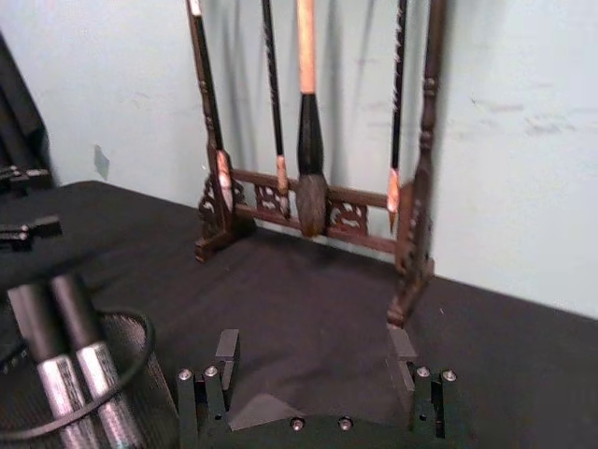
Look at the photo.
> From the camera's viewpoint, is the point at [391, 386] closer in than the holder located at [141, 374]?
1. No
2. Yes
1
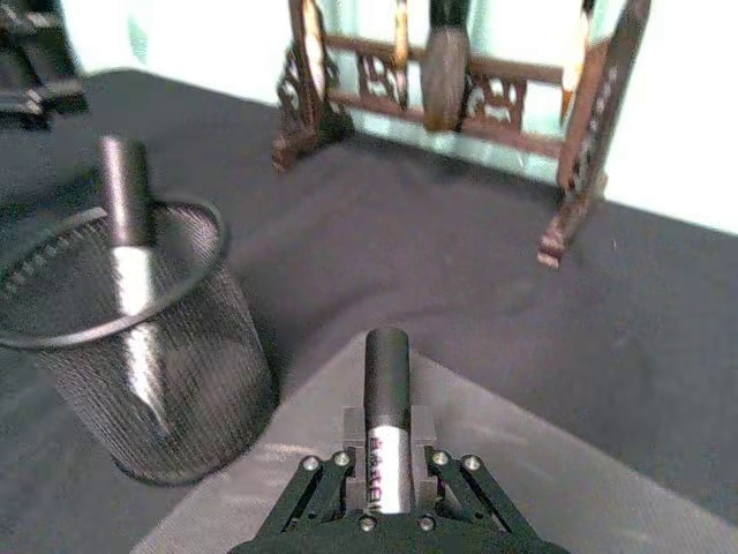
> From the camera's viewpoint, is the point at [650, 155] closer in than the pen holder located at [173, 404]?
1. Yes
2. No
2
